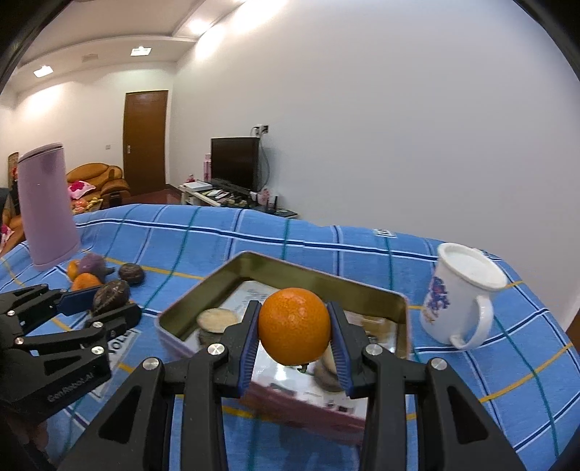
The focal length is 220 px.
Hey, which is nearer the camera, pixel (288, 433) or pixel (219, 182)? -> Pixel (288, 433).
Say whether pixel (343, 366) sits closer to the lens than pixel (315, 158) does. True or false? -> True.
Find which of pixel (290, 336) and pixel (310, 170) lies farther from the camera. -> Pixel (310, 170).
the depth at pixel (189, 189)? -> 2.08 m.
